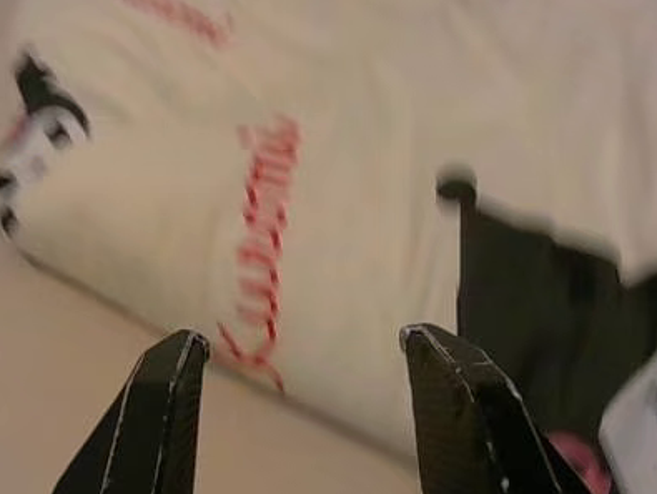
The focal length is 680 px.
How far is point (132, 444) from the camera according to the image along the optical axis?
0.08 m

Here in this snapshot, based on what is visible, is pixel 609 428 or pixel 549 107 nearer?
pixel 609 428

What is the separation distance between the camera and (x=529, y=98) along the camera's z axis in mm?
346

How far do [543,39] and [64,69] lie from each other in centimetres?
34.3

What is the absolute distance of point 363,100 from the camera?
360 millimetres

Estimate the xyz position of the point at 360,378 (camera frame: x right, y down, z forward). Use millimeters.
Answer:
(14, 59, 304)

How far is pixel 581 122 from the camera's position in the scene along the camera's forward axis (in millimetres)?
339

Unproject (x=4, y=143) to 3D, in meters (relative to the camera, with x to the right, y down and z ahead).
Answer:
(-0.217, -0.069, 0.445)

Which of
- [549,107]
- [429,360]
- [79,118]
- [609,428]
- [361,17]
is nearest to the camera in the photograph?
[429,360]

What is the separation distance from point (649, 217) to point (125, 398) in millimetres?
257

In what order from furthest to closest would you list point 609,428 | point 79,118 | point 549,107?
point 79,118 → point 549,107 → point 609,428

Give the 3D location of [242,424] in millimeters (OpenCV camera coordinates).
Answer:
(-40, 83, 312)

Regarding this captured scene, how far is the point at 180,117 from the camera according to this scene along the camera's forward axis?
0.47 meters

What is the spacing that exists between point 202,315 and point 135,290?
3.8 cm

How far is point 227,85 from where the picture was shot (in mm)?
501

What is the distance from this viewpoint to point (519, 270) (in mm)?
297

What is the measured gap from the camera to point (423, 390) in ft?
0.35

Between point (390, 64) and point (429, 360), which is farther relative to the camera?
point (390, 64)

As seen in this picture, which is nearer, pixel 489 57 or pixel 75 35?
pixel 489 57

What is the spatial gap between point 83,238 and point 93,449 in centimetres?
27.5

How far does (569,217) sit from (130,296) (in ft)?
0.68

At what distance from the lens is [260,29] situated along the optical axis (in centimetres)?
55.1

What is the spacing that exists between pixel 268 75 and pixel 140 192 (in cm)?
19.8
